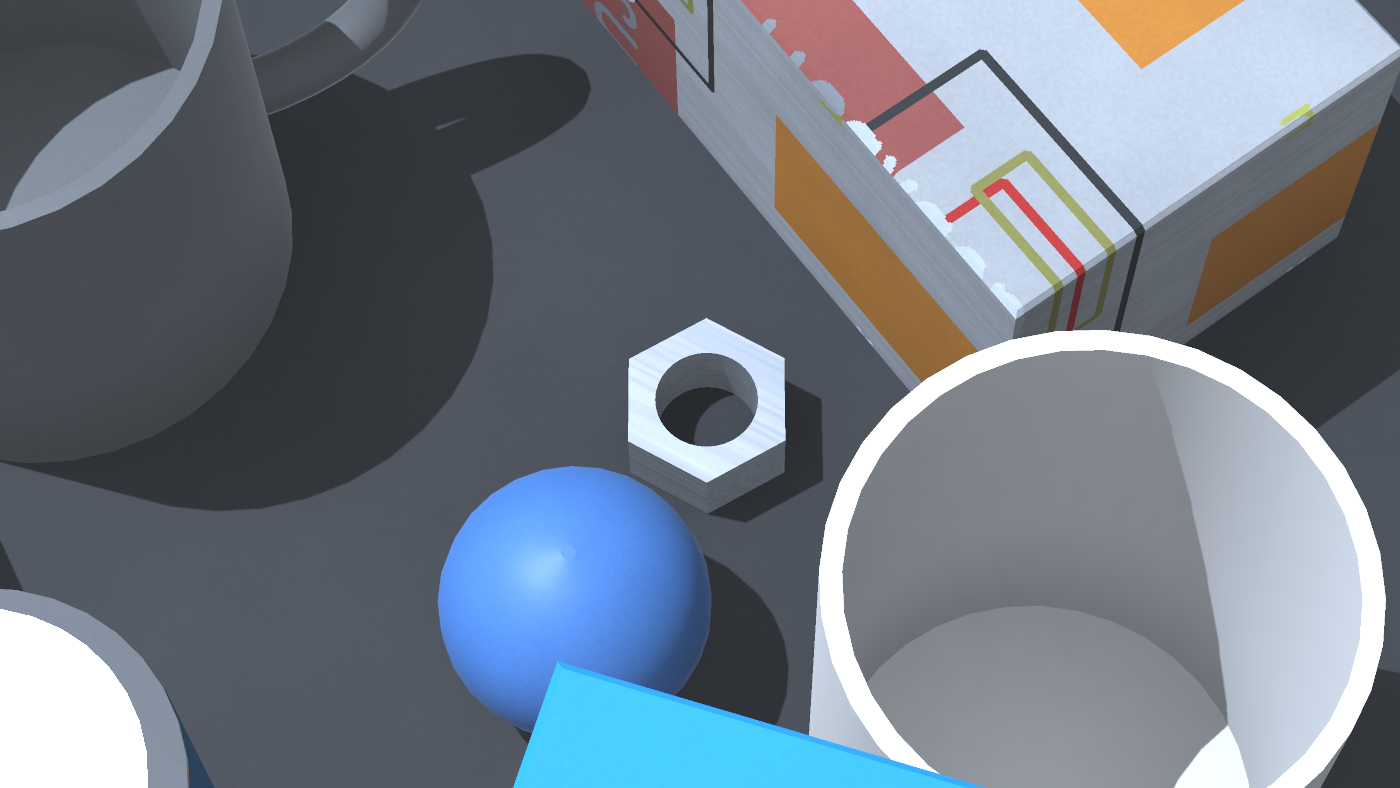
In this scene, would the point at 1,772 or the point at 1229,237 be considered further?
the point at 1229,237

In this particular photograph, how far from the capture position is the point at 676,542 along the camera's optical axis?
0.49m

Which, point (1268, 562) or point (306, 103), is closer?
point (1268, 562)

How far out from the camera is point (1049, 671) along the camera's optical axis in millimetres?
509

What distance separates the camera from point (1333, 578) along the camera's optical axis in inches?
16.79

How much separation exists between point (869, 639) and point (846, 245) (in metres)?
0.07

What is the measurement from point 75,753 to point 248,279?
16.4 centimetres

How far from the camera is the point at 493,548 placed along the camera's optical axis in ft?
1.58

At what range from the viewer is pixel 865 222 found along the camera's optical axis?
50.3 centimetres

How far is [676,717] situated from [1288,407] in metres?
0.15

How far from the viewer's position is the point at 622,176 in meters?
0.55

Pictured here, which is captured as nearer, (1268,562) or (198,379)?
(1268,562)

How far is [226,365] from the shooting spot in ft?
1.75

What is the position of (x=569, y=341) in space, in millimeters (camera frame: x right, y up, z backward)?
(-22, 9, -539)

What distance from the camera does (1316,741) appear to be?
15.83 inches

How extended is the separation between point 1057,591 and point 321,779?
0.12m

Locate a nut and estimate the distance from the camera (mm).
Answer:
(701,367), 528 mm

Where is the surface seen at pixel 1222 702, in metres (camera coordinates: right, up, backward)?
(0.083, -0.049, -0.503)
